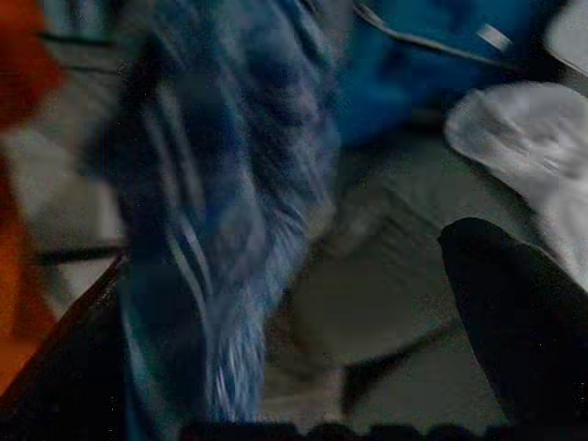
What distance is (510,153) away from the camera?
15.13 inches

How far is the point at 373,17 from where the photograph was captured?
38.8 cm

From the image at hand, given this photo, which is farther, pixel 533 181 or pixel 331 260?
pixel 331 260

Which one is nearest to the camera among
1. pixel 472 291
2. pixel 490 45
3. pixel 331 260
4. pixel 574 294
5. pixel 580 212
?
pixel 574 294

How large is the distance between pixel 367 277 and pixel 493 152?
231mm

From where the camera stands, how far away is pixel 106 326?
0.214 ft

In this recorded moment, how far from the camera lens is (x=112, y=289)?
69 mm

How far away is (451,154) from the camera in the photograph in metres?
0.433

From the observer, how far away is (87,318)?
0.214 feet

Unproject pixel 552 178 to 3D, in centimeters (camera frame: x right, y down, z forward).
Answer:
(25.6, -3.8, 36.5)

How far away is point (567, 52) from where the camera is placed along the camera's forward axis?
40.1 cm

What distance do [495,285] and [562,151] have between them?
375 millimetres

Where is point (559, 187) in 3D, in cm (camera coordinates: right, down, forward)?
(25.5, -2.8, 35.3)

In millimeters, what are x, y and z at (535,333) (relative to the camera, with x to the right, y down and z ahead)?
(45, 22, 68)

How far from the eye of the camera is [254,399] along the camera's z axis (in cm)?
10.0

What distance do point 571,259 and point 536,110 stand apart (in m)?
0.161

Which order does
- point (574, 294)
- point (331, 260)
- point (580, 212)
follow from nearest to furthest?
1. point (574, 294)
2. point (580, 212)
3. point (331, 260)

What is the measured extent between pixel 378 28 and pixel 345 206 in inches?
8.40

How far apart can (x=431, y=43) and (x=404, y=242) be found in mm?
229

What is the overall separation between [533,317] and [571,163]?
0.379 m

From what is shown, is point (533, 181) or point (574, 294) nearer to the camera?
point (574, 294)

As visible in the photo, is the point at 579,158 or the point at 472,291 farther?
the point at 579,158

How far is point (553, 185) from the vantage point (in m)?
0.360
